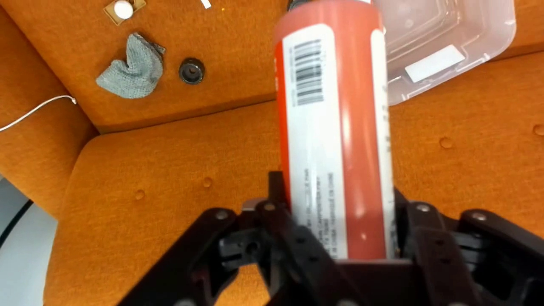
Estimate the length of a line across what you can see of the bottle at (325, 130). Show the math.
True span ≈ 4.5 cm
Edges: (280, 133), (389, 127)
Span in the image = √((389 - 280)² + (133 - 127)²) = 109 px
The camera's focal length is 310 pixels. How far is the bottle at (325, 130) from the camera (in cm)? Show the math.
Distance = focal length · true span / span in the image = 310 · 4.5 / 109 = 12.8 cm
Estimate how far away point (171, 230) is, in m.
0.692
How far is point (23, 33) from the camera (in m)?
0.776
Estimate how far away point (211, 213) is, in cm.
11.7
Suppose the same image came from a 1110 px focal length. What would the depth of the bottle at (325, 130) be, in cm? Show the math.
Distance = focal length · true span / span in the image = 1110 · 4.5 / 109 = 45.8 cm
